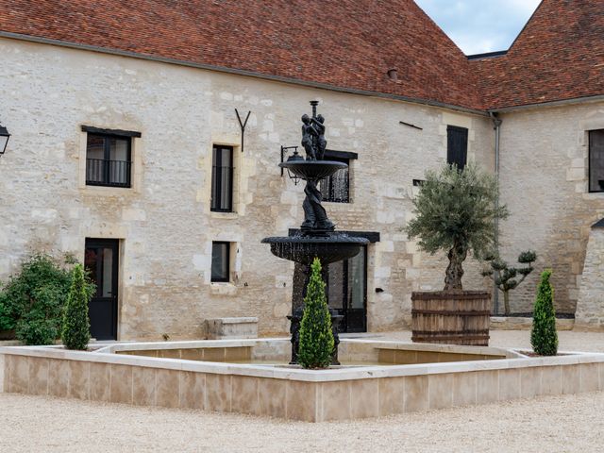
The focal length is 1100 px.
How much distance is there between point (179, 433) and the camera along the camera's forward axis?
29.5 ft

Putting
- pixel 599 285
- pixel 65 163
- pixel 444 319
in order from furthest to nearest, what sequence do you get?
1. pixel 599 285
2. pixel 65 163
3. pixel 444 319

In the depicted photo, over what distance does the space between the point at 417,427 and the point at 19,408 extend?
13.0ft

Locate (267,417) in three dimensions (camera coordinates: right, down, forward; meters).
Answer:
(-0.31, 1.72, 9.93)

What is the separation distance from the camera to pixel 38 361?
39.6 feet

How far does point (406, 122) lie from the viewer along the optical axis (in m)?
23.7

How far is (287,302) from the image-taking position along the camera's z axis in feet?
70.8

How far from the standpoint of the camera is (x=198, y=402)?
10.5m

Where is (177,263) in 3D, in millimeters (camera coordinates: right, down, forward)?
(-2244, 674, 19953)

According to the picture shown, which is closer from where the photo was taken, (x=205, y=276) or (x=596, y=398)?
(x=596, y=398)

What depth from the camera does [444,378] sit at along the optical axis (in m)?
10.7

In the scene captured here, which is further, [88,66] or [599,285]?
[599,285]

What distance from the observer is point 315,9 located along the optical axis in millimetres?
24250

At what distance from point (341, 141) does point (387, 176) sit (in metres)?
1.48

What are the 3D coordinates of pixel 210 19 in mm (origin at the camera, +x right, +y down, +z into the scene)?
(-1779, -4047, 21562)

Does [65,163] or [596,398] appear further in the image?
[65,163]

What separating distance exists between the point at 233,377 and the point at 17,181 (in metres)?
9.00

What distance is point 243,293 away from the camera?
2088 centimetres

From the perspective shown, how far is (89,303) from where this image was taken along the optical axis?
19016 millimetres

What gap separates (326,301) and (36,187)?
355 inches

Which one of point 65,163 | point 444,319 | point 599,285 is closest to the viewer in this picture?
point 444,319

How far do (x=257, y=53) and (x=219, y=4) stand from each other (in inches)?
59.1

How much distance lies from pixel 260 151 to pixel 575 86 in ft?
24.6
